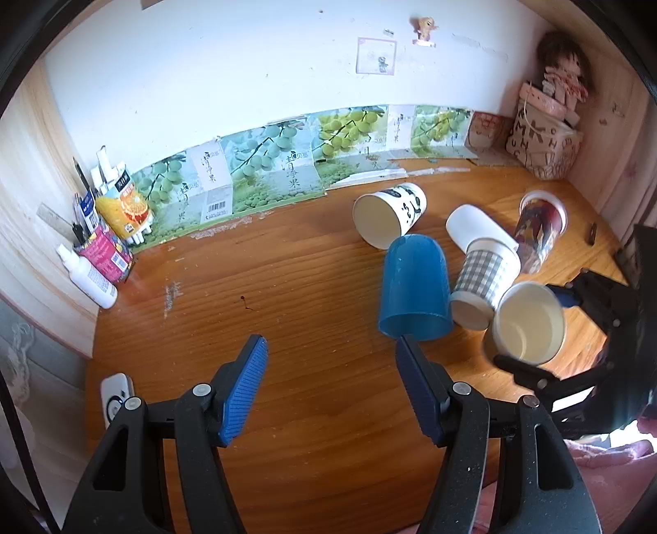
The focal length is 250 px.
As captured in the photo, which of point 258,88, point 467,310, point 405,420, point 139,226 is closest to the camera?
point 405,420

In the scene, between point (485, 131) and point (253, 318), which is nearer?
point (253, 318)

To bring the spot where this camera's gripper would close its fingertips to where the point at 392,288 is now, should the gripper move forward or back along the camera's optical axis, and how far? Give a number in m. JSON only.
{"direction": "forward", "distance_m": 0.097}

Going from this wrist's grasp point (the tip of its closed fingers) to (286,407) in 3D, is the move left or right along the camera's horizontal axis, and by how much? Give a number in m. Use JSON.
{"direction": "left", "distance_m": 0.041}

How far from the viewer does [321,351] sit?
24.8cm

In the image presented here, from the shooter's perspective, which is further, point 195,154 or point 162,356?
point 195,154

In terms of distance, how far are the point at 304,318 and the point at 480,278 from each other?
190 mm

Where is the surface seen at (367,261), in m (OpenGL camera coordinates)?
(0.047, 0.016, -0.310)

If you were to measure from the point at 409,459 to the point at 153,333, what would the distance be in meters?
0.328

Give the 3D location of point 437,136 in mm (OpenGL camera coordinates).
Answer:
(237, 302, -454)

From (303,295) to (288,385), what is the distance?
0.342ft

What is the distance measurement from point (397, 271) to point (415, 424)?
150 mm

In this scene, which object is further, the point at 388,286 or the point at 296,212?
the point at 296,212

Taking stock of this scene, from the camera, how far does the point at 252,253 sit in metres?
0.328

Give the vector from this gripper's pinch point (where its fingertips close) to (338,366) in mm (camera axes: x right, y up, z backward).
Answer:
(9, -56, -108)

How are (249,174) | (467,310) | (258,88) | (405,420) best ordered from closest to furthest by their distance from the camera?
(405,420)
(467,310)
(258,88)
(249,174)

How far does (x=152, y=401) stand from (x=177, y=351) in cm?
7.4

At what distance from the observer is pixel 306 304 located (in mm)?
280

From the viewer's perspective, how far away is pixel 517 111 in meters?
0.409

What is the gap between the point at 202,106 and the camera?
0.972 feet

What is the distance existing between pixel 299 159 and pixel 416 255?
30.8cm

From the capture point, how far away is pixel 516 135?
0.436 meters

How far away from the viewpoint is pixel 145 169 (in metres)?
0.334

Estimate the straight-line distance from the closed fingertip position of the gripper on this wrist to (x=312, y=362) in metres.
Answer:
0.124

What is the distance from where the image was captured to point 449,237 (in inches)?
12.83

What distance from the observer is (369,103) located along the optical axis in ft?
1.223

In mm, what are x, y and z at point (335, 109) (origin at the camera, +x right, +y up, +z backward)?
(11, 285, -368)
